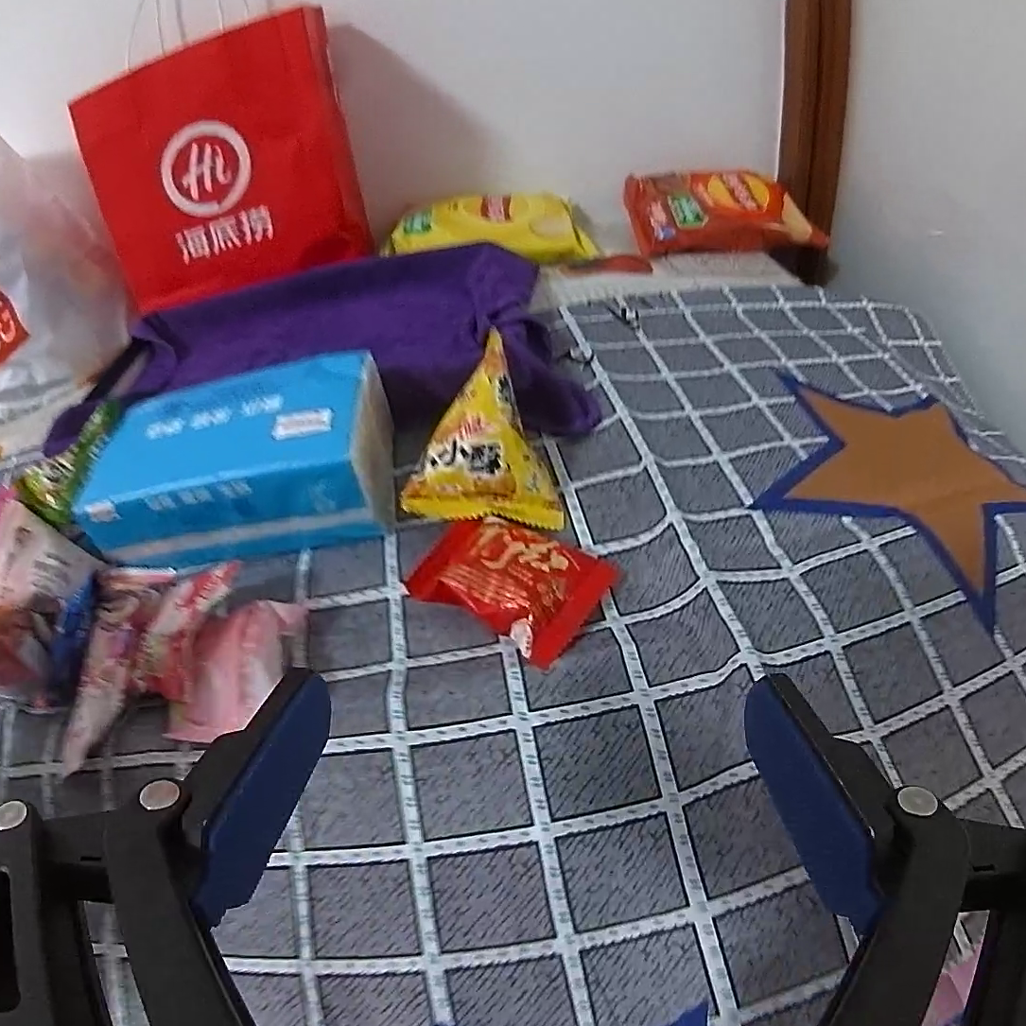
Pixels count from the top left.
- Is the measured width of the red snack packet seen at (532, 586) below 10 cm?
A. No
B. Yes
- B
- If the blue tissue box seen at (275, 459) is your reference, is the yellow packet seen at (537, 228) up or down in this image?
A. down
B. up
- B
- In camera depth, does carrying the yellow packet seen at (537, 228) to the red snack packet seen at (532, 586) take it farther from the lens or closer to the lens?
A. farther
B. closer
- B
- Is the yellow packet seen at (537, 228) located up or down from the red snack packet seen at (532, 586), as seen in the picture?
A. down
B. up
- B
